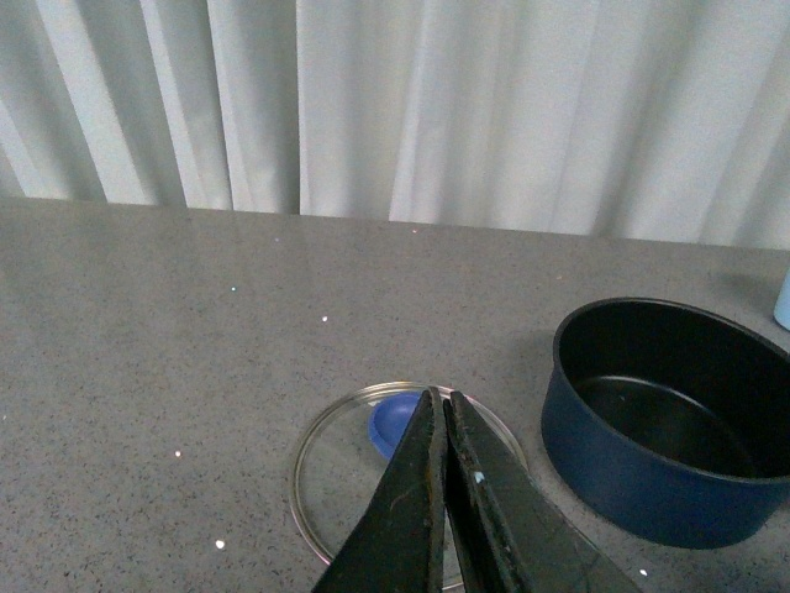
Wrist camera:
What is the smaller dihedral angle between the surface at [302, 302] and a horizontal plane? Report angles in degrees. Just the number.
0
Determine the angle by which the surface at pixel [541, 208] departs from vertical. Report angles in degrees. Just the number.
5
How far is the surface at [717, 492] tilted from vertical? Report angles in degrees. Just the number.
7
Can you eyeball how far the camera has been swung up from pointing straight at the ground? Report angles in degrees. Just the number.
57
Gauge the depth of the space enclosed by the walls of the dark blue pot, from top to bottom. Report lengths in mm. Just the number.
81
